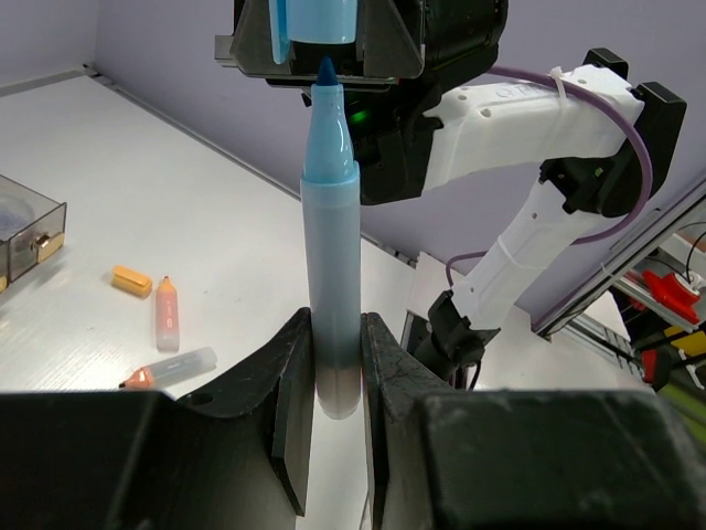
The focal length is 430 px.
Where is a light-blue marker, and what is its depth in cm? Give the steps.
Pixel: (331, 221)
Endpoints: (305, 239), (360, 237)
Size in pixels = √((360 − 305)² + (239 − 237)²) = 55 px
Real size ≈ 1.4 cm
Distance = focal length × real size / size in pixels = 430 × 1.4 / 55 = 10.9 cm
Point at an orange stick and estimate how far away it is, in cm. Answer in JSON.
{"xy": [167, 315], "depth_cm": 49.6}
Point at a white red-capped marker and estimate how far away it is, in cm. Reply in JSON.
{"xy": [171, 370], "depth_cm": 45.7}
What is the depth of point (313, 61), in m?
0.16
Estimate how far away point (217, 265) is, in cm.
60.0
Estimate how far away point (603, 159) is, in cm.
37.2
